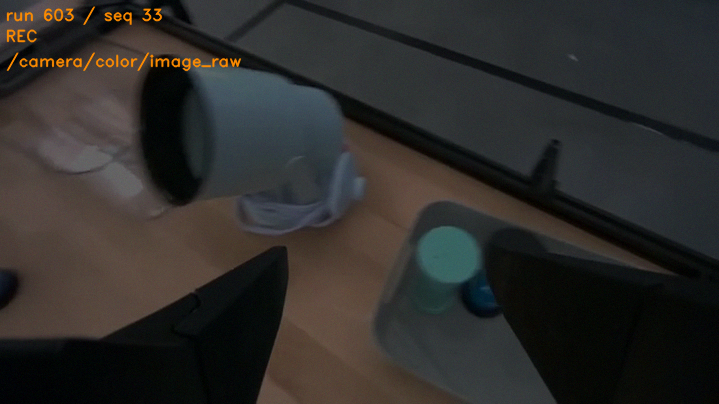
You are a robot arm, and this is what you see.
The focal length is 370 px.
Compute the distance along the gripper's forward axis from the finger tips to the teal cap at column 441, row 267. 12.9 cm
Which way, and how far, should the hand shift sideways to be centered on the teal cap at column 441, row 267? 4.7 cm right
